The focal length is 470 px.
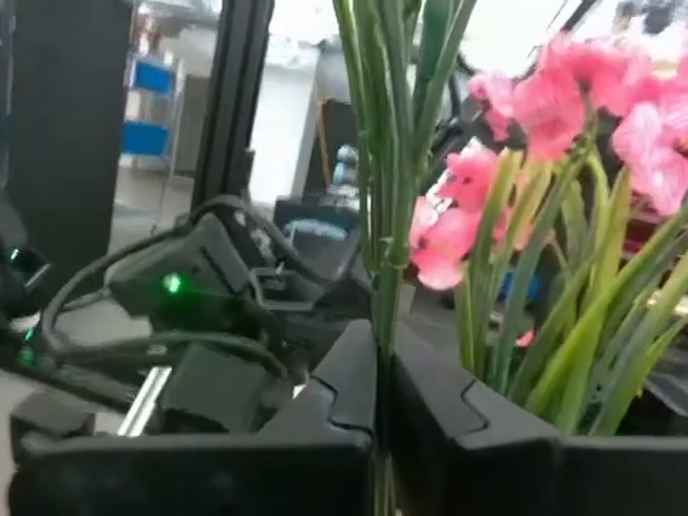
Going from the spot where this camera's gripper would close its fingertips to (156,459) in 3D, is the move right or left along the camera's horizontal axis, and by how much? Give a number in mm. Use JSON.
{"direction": "left", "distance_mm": 22}

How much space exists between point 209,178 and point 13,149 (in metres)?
2.147

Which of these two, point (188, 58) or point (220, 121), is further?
point (188, 58)

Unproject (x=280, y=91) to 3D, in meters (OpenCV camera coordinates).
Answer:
(-0.661, -1.721, 4.757)

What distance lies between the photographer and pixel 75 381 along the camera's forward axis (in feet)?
1.611

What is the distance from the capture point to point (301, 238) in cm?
248.6

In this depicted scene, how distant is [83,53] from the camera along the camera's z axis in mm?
2286

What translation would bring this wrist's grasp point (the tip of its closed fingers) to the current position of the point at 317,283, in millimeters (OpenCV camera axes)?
(-26, -2, 197)

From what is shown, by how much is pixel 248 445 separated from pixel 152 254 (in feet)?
0.858

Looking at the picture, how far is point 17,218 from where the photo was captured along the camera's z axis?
20.18 inches

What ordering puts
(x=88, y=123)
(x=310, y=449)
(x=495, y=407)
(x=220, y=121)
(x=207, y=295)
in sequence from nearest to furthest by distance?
1. (x=310, y=449)
2. (x=495, y=407)
3. (x=207, y=295)
4. (x=220, y=121)
5. (x=88, y=123)

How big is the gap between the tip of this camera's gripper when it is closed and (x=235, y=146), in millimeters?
347

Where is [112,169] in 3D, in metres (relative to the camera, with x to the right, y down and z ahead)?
(-1.391, -0.528, 2.737)

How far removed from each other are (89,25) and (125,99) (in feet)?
1.561

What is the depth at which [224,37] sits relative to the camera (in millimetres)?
401

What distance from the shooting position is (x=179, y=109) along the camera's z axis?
4.246m

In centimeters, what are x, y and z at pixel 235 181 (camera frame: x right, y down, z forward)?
(-9.9, -7.0, 42.0)

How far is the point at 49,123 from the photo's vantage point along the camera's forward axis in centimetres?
218.6

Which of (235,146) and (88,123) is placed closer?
(235,146)

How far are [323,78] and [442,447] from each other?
4917mm

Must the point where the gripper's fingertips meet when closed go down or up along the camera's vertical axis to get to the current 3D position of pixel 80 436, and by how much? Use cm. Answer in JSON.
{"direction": "down", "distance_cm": 7.1}

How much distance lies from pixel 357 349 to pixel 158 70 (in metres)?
4.372

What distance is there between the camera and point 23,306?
500 mm

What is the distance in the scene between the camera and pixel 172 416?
8.90 inches

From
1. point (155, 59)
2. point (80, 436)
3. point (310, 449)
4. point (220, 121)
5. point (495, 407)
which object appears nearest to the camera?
point (310, 449)

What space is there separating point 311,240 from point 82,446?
8.040 ft

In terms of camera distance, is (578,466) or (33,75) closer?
(578,466)
